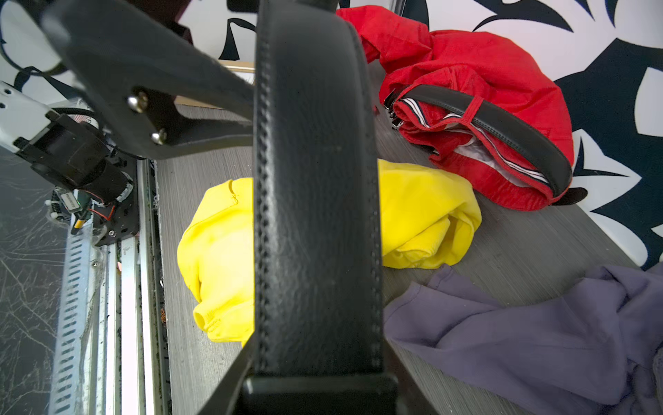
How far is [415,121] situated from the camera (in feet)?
1.217

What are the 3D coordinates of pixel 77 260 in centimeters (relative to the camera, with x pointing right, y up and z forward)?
(-40.3, -8.0, 38.6)

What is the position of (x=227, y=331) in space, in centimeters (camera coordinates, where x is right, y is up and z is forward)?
(-10.6, -13.0, 26.5)

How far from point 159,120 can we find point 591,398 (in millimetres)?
465

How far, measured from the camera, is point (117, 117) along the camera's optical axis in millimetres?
91

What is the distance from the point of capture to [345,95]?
0.068 meters

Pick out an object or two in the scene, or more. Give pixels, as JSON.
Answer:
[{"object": "belt", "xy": [315, 215]}]

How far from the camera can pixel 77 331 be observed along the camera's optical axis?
1.118ft

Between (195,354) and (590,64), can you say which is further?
(590,64)

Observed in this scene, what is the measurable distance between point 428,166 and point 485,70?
164mm

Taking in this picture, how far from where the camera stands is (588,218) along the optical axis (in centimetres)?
39.5

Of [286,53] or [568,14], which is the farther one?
[568,14]

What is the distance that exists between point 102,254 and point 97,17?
1.478ft

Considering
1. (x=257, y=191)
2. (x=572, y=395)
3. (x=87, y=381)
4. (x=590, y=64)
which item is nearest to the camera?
(x=257, y=191)

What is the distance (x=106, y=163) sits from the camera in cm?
38.6

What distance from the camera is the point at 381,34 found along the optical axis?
0.441m

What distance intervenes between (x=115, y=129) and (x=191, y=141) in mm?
28

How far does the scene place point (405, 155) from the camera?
18.59 inches
